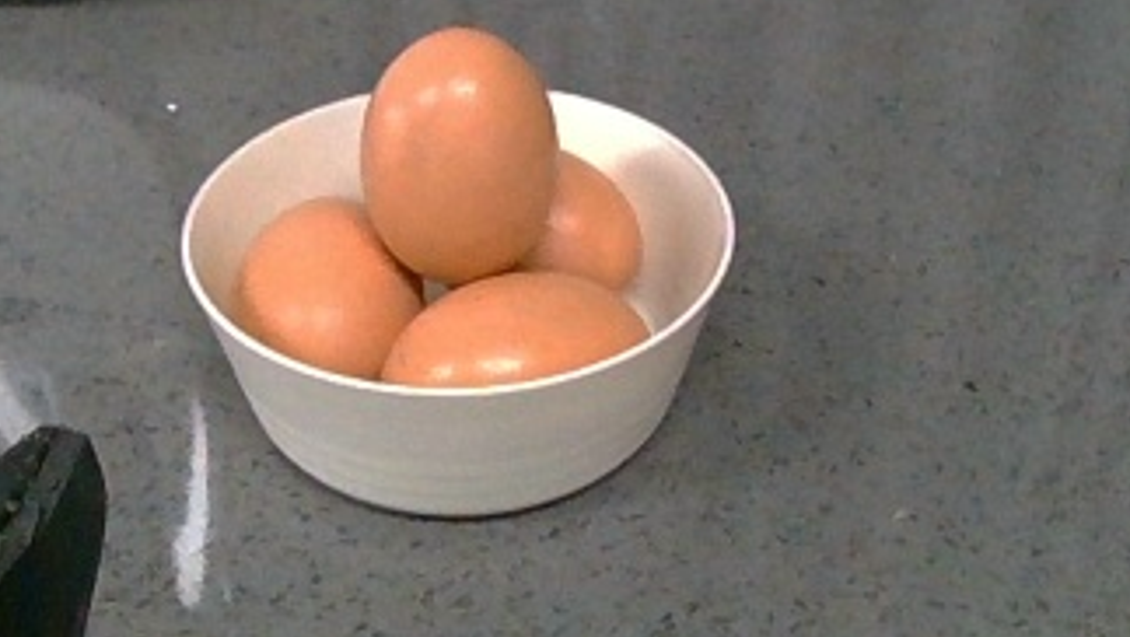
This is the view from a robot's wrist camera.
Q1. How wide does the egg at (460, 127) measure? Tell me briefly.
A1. About 4.0 centimetres.

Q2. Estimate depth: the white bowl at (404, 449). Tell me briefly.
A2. The depth is 27.0 centimetres.

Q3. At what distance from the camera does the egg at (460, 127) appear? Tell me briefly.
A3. The egg at (460, 127) sits about 28.2 centimetres away.

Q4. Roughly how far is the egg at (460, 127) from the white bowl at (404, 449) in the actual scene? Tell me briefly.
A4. They're about 6.5 centimetres apart.

